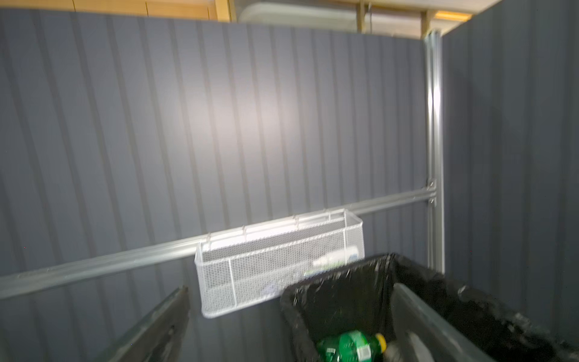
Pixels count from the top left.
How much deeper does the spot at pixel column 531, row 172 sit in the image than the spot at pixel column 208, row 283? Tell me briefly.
By about 9.6 centimeters.
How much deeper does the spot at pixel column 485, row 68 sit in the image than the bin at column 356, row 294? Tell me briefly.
By about 8.9 centimeters.
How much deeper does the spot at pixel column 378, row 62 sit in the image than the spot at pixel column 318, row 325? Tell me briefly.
By about 18.9 centimeters.
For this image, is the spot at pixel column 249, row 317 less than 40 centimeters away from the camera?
No
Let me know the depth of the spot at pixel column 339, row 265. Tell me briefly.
Roughly 51.8 centimeters from the viewpoint.
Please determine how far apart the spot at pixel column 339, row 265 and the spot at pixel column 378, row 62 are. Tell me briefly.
approx 56.1 centimeters
